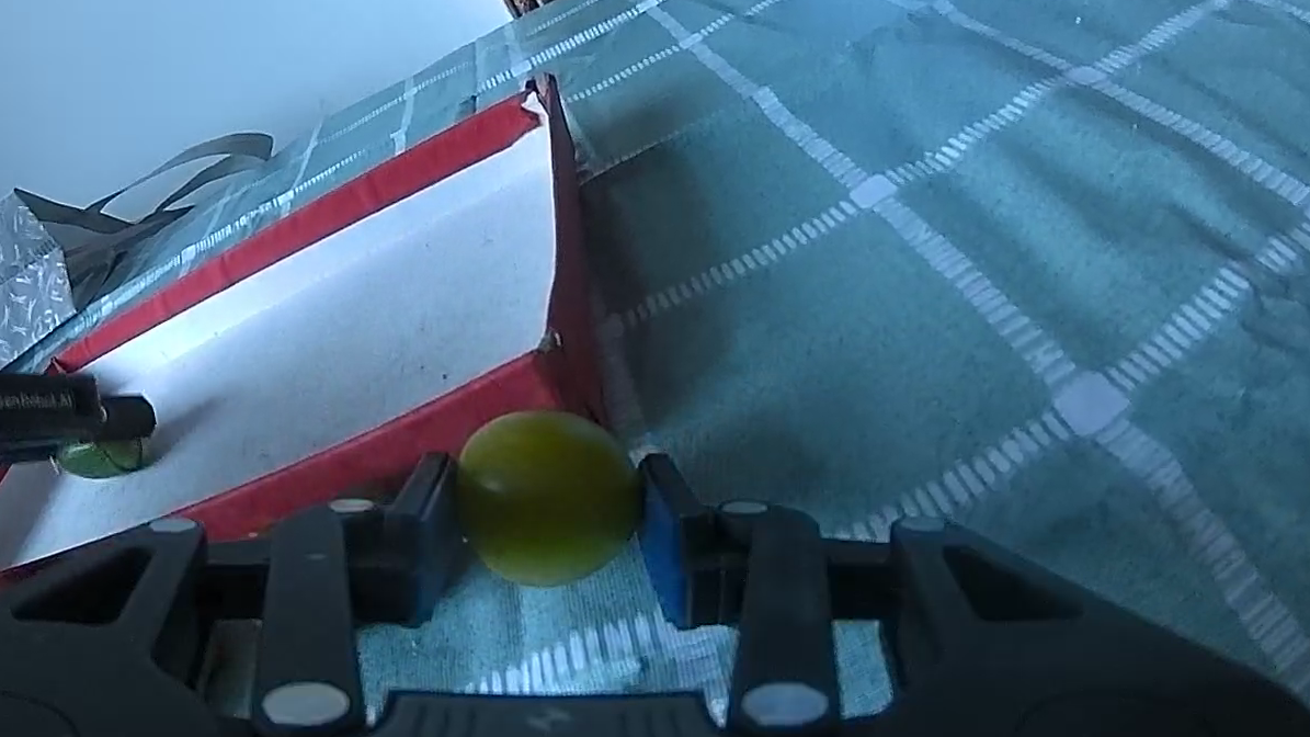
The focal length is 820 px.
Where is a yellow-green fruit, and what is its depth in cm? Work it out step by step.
Location: (547, 486)
Edge pixels: (548, 411), (548, 585)
Apparent size = 585 - 411 = 174 px
Physical size ≈ 2.9 cm
Depth = focal length × physical size / apparent size = 820 × 2.9 / 174 = 13.7 cm
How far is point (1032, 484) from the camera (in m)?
0.130
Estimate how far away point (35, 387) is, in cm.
22.3
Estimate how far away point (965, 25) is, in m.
0.282
